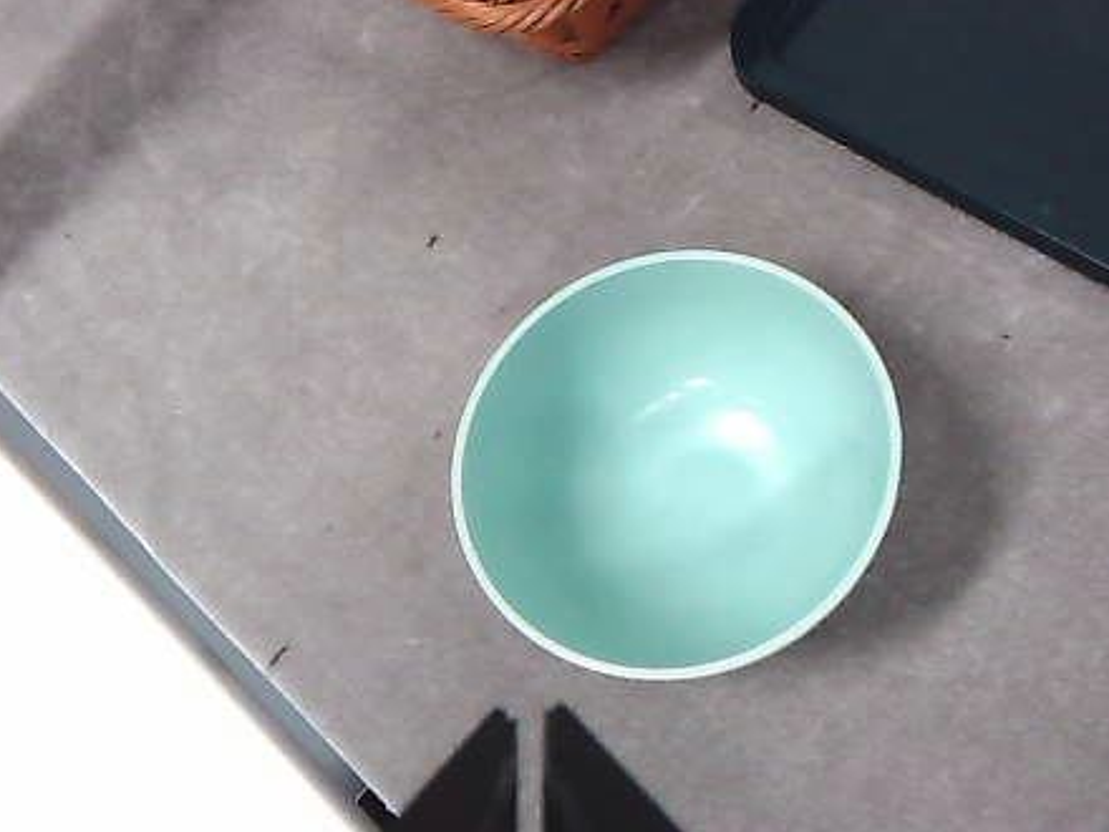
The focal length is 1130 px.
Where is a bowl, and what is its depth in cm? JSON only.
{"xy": [681, 437], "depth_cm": 35.4}
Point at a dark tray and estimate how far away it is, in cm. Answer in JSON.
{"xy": [1072, 49], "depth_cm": 35.3}
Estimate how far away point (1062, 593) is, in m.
0.307
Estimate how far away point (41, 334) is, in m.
0.464
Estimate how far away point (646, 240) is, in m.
0.387
